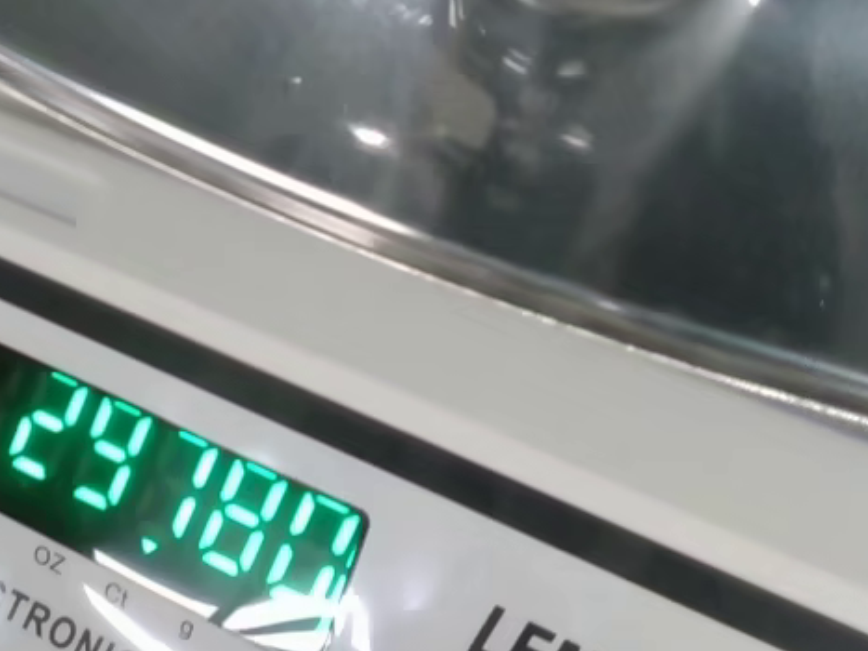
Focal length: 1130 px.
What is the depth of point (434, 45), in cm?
16.1
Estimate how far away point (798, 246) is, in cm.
14.0
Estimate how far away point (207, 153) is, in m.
0.15
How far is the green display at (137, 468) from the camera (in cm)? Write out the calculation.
Real size ~ 2.5 cm
Endpoints: (93, 557), (163, 417)
Size in pixels = sqrt((163 - 93)**2 + (557 - 417)**2) = 157 px
Depth = focal length * real size / size in pixels = 1130 * 2.5 / 157 = 18.0 cm
